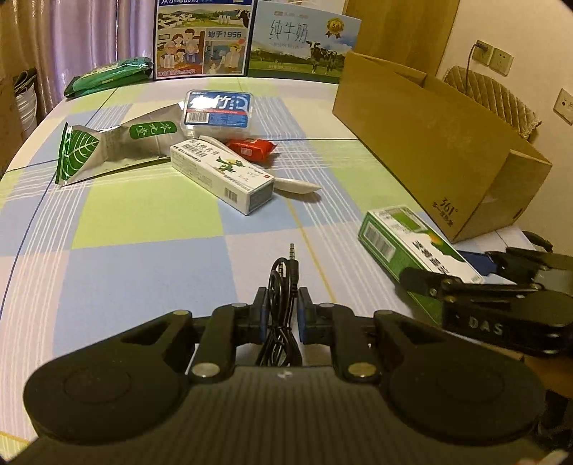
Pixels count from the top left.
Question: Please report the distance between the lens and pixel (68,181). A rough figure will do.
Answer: Somewhere near 0.24 metres.

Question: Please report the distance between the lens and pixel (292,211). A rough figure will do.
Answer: Somewhere near 0.26 metres.

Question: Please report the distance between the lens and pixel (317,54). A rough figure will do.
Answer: Somewhere near 0.56 metres.

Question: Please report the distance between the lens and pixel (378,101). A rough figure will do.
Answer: Somewhere near 0.34 metres.

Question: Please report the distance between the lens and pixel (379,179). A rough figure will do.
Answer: Somewhere near 0.33 metres.

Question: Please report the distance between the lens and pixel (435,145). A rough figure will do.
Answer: Somewhere near 0.26 metres.

